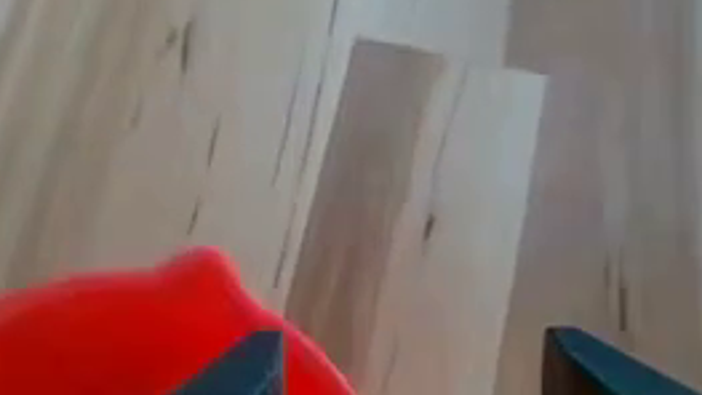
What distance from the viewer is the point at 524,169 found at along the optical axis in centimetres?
18.8

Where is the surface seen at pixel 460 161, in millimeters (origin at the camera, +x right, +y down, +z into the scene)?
(24, -8, 188)

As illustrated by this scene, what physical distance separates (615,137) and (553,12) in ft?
0.110

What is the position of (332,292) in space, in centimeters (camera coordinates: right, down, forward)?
(-0.4, 2.0, 17.8)

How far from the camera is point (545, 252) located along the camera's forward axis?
0.181m

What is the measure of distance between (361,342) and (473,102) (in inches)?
2.34

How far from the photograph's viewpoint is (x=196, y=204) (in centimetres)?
18.5

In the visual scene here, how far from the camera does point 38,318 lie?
5.26 inches

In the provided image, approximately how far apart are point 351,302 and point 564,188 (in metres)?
0.052

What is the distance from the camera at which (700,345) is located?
0.571 ft

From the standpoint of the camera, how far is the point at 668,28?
200 millimetres

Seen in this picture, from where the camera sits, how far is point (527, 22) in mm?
201

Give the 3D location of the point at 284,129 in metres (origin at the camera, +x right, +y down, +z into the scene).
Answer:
(-0.015, -0.015, 0.191)

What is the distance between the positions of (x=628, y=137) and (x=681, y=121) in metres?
0.013

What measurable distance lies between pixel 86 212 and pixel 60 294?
5.4cm

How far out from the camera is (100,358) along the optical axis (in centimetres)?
14.2

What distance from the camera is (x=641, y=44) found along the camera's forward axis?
0.198 metres
